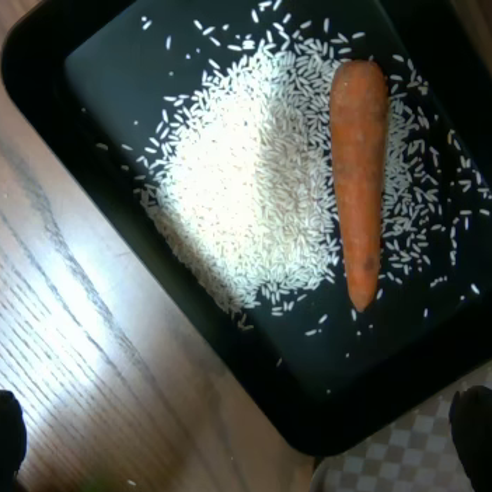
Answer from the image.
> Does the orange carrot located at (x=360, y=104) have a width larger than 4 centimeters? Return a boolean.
False
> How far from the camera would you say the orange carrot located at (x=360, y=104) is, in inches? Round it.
About 9 inches.
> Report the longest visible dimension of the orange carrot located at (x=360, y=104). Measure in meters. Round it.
0.12 meters, roughly.
